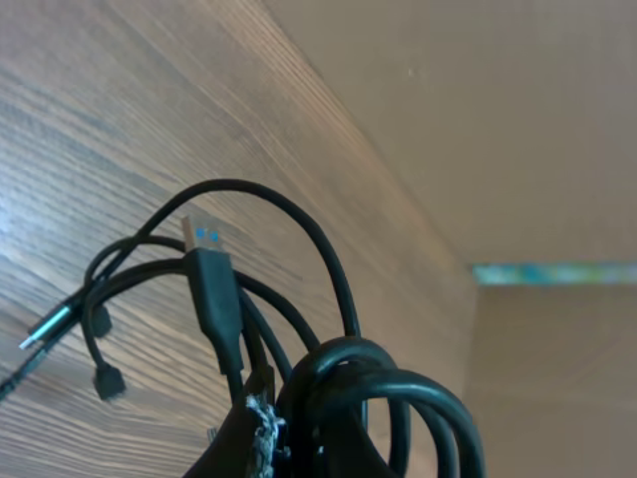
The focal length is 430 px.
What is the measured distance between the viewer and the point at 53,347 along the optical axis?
0.303m

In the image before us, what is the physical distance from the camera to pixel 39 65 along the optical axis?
0.312m

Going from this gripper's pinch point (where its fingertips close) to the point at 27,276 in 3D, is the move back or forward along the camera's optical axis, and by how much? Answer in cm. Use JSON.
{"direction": "forward", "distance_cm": 19.9}

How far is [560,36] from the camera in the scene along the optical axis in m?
0.450

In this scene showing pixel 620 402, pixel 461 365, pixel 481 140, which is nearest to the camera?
pixel 481 140

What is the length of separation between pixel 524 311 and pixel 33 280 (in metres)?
0.829

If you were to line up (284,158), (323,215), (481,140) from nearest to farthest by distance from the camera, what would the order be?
(284,158) → (323,215) → (481,140)

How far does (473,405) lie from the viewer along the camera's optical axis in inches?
31.94

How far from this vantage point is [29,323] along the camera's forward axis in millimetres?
293

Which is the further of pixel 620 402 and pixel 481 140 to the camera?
pixel 620 402

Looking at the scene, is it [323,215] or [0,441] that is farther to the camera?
[323,215]

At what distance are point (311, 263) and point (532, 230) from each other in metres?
0.432

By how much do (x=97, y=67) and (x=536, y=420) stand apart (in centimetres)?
81.1

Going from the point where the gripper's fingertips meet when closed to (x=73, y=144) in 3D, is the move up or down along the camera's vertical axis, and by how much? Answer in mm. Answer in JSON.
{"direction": "up", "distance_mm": 107}

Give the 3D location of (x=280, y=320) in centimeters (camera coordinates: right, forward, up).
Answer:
(-4.2, 47.8, -9.0)

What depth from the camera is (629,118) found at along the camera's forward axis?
0.511 m

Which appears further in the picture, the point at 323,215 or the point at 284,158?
the point at 323,215

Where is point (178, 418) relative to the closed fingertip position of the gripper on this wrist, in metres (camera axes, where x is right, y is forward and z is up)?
(-0.119, 0.279, -0.124)

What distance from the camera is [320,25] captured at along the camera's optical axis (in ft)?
1.679

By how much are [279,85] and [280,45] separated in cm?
5.2

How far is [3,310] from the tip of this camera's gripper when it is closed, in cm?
28.0

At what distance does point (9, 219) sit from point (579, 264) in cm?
85.5

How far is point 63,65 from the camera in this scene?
0.325 m

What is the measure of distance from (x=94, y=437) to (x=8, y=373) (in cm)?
8.1

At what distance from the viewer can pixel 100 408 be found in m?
0.324

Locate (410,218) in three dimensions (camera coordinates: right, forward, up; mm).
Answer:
(154, 732, 35)

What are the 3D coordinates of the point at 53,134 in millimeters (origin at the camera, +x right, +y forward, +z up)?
(-199, 316, 78)
